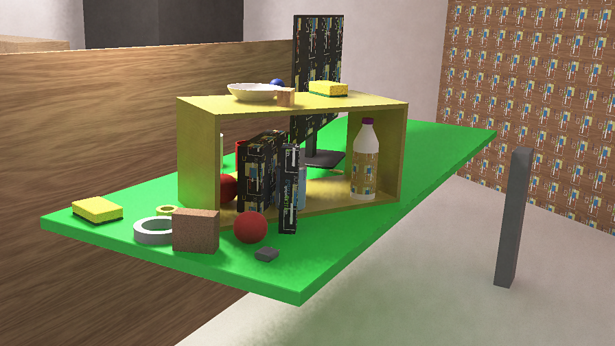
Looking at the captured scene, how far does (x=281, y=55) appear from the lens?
8.361 feet

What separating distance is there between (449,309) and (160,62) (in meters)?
1.607

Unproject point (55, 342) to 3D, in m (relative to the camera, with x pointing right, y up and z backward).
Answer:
(-0.729, -0.490, -1.693)

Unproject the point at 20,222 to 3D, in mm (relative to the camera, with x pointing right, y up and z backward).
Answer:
(-747, -128, -1523)

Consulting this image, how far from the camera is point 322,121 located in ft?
6.500

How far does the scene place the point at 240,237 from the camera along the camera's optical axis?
1.215 metres

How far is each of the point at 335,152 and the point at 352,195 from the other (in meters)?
0.503

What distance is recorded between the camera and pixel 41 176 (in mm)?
1556

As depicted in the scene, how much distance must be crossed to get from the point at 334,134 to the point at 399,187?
0.840 meters

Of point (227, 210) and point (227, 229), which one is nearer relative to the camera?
point (227, 229)

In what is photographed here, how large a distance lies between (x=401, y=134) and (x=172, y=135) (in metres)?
0.859

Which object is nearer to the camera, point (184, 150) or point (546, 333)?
point (184, 150)

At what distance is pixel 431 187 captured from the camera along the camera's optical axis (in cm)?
173.3

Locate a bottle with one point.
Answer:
(364, 162)

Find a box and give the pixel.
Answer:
(259, 170)

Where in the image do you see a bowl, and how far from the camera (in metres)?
(253,95), 1.363 metres

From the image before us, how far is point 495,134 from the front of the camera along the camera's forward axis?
8.396ft

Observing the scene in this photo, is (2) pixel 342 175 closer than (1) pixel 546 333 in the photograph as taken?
Yes

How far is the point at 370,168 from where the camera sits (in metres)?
1.502

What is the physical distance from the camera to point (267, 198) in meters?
1.416
